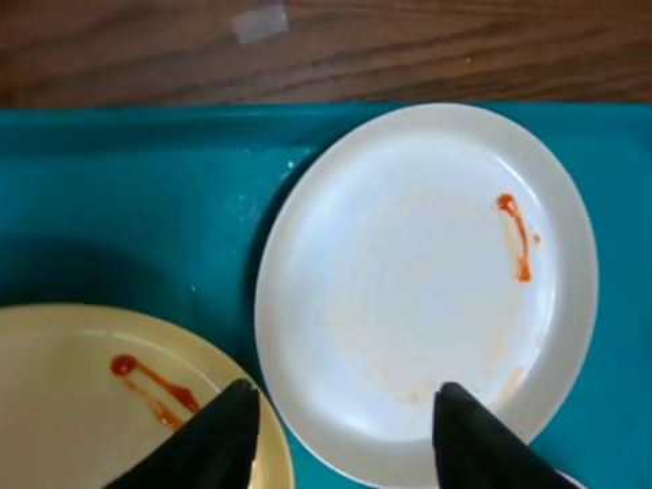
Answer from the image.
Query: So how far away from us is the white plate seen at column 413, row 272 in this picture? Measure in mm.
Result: about 226 millimeters
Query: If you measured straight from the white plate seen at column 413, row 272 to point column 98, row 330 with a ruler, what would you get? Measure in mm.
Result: about 144 millimeters
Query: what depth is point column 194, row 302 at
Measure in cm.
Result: about 19.8 centimeters
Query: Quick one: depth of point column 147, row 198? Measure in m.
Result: about 0.190 meters
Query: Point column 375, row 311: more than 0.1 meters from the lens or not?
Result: yes
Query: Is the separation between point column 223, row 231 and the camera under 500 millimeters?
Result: yes
